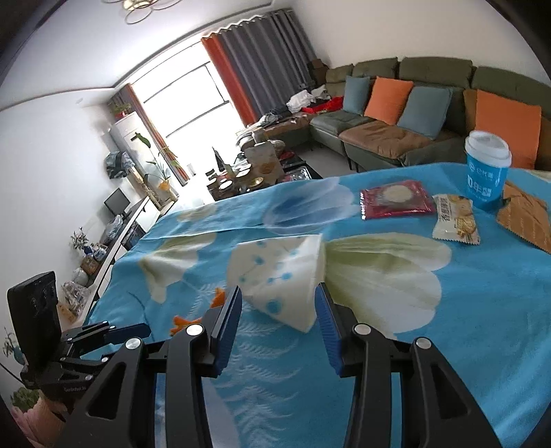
Query: The red snack wrapper at x=396, y=200 and the biscuit packet at x=455, y=221: distance? In millimeters, please.
Result: 72 mm
Query: For the log: distance between pixel x=259, y=258 and pixel x=290, y=297? In millimeters, please.
Result: 45 mm
Query: Distance, pixel x=402, y=92 to pixel x=141, y=151? In millimeters, please.
Result: 3343 mm
Query: What's the distance to the red snack wrapper at x=396, y=200 from the camera position? In millimeters, please.
Result: 204 mm
Query: I'd like to know the distance between pixel x=342, y=314 and pixel x=179, y=234. In millimeters, please.
Result: 338 mm
